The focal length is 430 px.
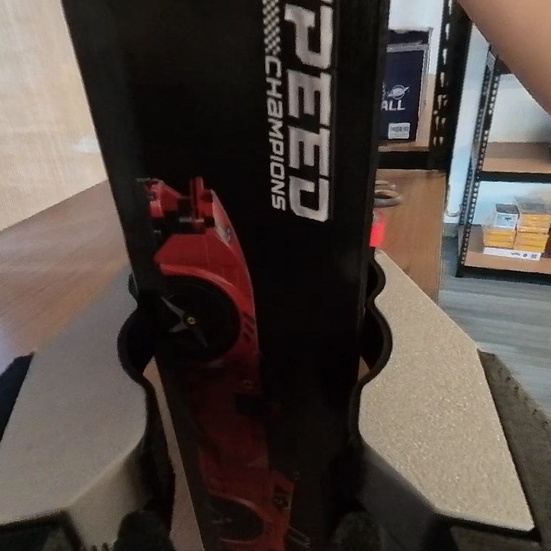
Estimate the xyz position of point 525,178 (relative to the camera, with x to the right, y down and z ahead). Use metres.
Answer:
(1.297, -0.498, 2.289)

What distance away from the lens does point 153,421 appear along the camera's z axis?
74 mm

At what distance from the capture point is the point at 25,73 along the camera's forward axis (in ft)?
2.113

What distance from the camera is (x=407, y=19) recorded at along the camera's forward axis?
2.655m

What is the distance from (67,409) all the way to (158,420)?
0.017 metres

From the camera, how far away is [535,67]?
1.037ft

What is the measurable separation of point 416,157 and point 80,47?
853 millimetres

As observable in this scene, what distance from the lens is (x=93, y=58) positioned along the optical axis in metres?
0.076

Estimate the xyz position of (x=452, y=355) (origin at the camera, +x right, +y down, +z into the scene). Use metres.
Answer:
(0.037, 0.017, 0.090)

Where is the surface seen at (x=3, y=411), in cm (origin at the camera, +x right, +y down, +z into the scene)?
(-5.0, 2.5, 7.5)

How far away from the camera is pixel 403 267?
1.444 ft

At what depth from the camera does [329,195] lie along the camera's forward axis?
3.25 inches

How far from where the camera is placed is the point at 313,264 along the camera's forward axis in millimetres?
90

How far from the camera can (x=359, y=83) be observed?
2.87 inches
